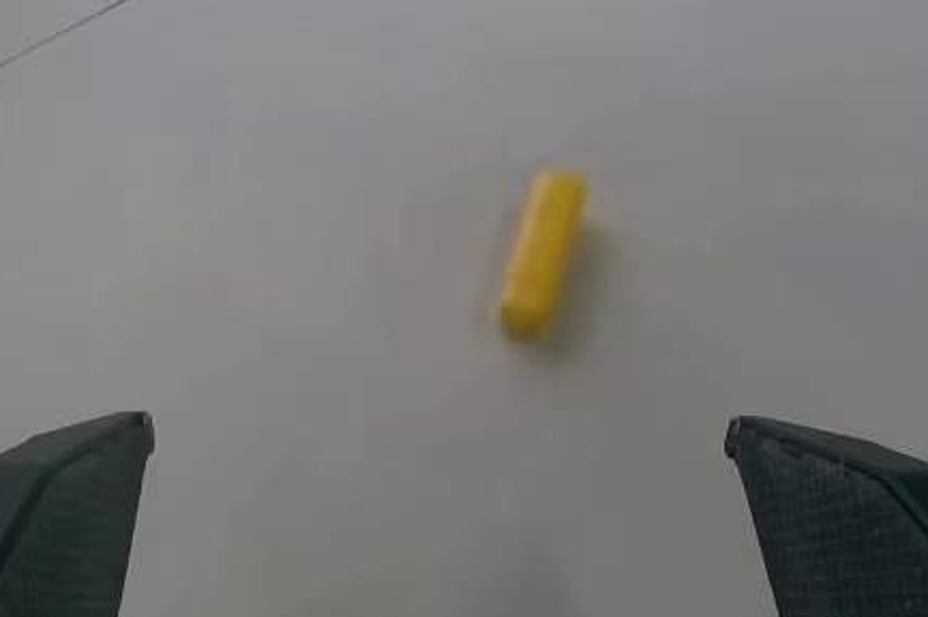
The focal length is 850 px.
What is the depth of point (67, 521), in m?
0.075
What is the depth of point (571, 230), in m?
0.167
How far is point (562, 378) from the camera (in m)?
0.160
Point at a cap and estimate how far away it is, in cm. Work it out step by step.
Position in the image: (545, 253)
Endpoints: (520, 344), (562, 171)
Size in the image = sqrt((562 - 520)^2 + (344 - 171)^2) = 178 px
Physical size ≈ 3.6 cm
Distance from the camera = focal length * physical size / size in the image = 850 * 3.6 / 178 = 17.2 cm
